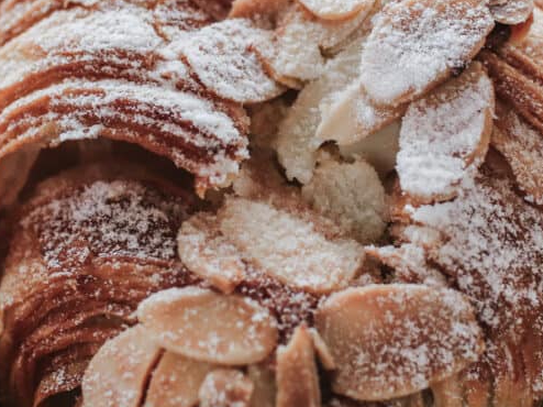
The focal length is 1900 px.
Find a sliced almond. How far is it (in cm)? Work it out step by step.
Pixel: (396, 338)
Endpoints: (327, 344), (479, 331)
Size in pixels = √((479 - 327)² + (344 - 331)²) = 153 px
True size ≈ 2.0 cm
Distance = focal length × true size / size in pixels = 1900 × 2.0 / 153 = 24.8 cm
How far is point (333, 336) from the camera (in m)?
0.246
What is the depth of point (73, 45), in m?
0.266
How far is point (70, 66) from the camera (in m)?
0.264
